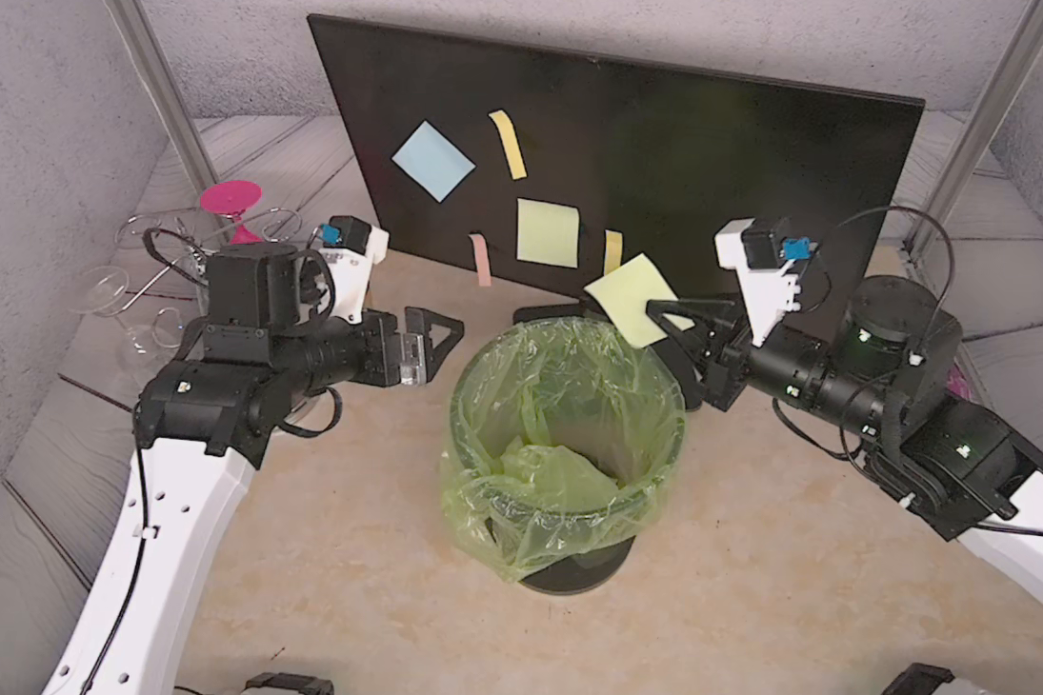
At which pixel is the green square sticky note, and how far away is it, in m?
(548, 232), 0.829 m
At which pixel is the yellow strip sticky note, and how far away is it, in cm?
(516, 163), 77.2 cm
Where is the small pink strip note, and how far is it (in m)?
(483, 265), 0.932 m
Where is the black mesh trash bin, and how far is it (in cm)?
(563, 431), 88.4 cm
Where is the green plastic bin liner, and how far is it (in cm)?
(566, 430), 88.3 cm
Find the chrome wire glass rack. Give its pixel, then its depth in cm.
(157, 282), 80.2 cm
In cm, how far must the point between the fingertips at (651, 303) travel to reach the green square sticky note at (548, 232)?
23.5
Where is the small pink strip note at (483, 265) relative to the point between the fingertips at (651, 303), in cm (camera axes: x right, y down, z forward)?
-16.9, -4.7, 30.7
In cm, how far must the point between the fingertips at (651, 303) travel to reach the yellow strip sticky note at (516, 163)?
24.2
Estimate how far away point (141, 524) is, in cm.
43.4
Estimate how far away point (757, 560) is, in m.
0.89
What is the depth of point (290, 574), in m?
0.88
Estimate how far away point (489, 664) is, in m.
0.81
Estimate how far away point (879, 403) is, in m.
0.51
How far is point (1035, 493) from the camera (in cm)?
45.7
